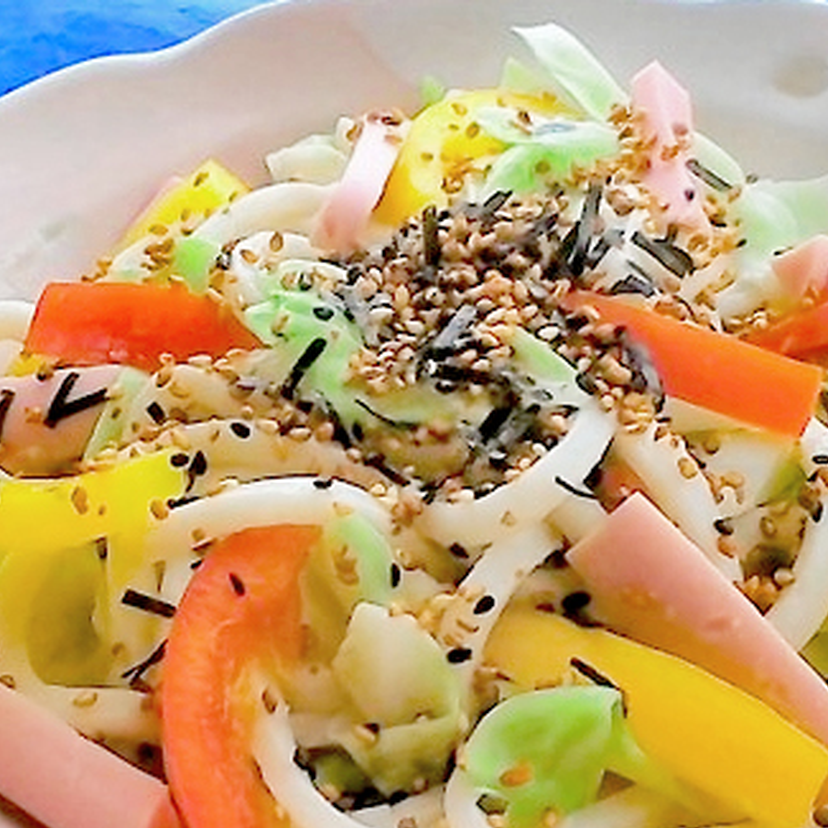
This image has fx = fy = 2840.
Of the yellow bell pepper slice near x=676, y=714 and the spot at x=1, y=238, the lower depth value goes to the yellow bell pepper slice near x=676, y=714.
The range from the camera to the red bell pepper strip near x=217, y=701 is 37 cm.
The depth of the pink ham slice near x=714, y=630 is 37 cm.
